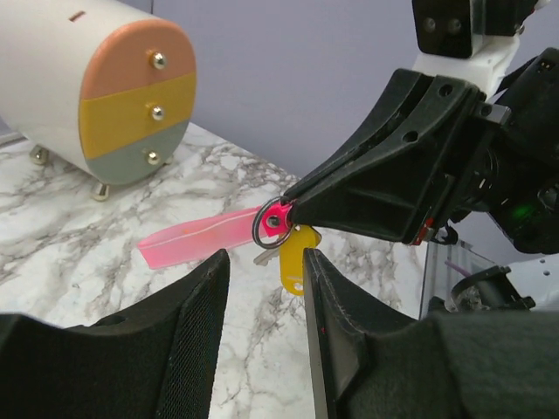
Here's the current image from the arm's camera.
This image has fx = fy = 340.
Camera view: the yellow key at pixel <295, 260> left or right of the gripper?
right
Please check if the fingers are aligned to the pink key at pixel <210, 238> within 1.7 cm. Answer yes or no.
no
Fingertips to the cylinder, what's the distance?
37.7 cm
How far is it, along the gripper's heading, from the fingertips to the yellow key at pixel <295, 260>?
2.7 cm
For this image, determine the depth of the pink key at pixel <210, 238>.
18.9 cm
